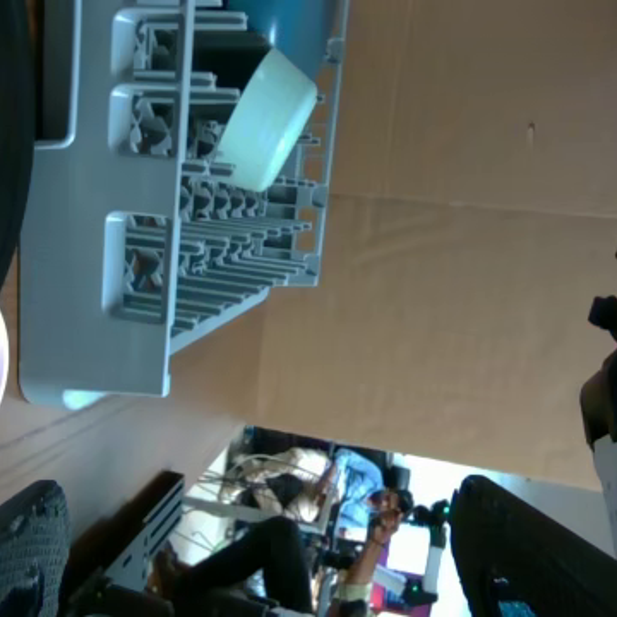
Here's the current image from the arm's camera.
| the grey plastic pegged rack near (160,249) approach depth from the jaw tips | 10in |
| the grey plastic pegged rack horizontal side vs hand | left |
